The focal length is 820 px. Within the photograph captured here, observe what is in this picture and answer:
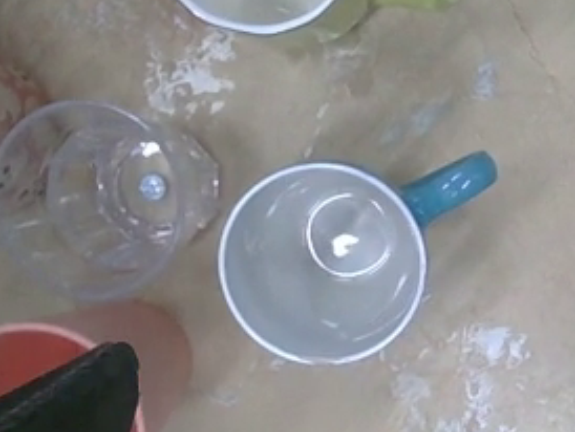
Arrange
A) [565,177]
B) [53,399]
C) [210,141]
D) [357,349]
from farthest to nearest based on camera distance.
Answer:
[210,141]
[565,177]
[357,349]
[53,399]

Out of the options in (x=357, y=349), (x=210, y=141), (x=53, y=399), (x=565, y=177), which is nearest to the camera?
(x=53, y=399)

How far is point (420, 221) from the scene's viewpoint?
325mm

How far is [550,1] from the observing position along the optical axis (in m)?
0.395

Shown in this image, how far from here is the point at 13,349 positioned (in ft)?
1.146

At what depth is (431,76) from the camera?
41.0cm

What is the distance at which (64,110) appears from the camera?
37.0 centimetres

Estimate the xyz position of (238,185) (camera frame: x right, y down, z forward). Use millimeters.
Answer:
(-24, -16, 435)

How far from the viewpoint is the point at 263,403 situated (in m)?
0.445

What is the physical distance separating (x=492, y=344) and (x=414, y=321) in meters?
0.043

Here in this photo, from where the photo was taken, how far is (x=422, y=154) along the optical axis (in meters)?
0.415

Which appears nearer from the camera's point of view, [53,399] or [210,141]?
[53,399]

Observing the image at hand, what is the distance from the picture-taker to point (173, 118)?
0.438 m

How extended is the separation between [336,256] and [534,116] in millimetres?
125

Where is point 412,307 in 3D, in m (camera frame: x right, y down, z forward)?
(0.050, 0.036, 0.320)

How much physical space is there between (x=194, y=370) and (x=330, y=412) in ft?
0.251

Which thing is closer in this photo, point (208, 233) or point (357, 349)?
point (357, 349)

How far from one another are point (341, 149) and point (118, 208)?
0.121 meters

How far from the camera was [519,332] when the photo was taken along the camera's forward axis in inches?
16.33

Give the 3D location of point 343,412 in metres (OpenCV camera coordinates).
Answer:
(0.031, 0.105, 0.437)

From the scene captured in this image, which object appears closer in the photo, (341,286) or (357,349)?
(357,349)

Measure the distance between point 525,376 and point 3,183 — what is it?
27.3cm

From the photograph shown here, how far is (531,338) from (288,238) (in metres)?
0.137
